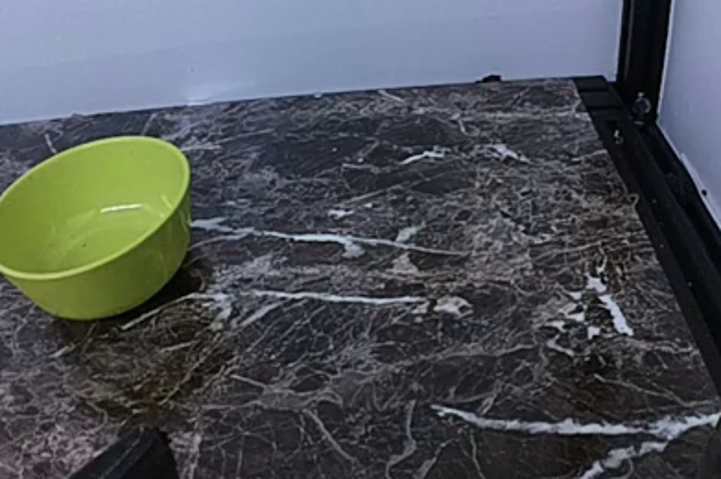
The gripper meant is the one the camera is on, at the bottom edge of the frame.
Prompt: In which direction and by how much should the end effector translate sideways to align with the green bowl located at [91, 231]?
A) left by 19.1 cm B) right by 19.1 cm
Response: A)

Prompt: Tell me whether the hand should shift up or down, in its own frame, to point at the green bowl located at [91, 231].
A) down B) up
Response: A)

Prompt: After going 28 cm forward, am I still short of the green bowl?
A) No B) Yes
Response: A)

